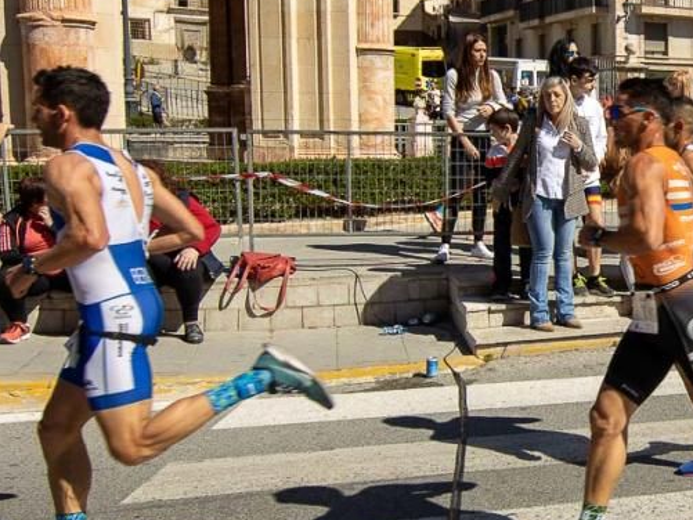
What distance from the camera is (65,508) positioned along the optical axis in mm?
3871

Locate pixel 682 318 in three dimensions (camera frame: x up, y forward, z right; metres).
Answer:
(-0.24, 3.72, 1.34)

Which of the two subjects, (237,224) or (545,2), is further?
(545,2)

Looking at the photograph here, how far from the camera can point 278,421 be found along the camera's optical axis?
20.2 feet

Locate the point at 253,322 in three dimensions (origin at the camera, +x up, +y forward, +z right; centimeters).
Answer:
(-53, 833, -77)

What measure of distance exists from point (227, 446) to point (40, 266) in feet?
7.57

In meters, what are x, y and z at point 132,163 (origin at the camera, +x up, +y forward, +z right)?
(0.38, 3.90, -0.84)

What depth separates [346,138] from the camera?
9.66 m

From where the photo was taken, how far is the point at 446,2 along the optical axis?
7522 centimetres

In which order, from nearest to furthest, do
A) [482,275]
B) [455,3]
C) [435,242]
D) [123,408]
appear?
1. [123,408]
2. [482,275]
3. [435,242]
4. [455,3]

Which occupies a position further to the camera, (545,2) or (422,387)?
(545,2)

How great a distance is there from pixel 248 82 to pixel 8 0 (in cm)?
583

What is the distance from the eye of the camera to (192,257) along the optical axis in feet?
25.3

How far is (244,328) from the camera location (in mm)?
8332

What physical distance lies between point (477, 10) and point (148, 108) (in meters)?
32.5

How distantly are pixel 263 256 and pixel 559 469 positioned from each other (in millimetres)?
4088

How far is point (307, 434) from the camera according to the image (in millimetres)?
5843

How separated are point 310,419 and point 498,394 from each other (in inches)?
50.8

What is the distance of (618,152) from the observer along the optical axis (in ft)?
14.1

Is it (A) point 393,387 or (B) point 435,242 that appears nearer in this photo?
(A) point 393,387

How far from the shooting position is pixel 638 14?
47699 mm

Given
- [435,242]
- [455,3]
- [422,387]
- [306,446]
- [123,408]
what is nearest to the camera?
[123,408]

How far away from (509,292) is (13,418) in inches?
156
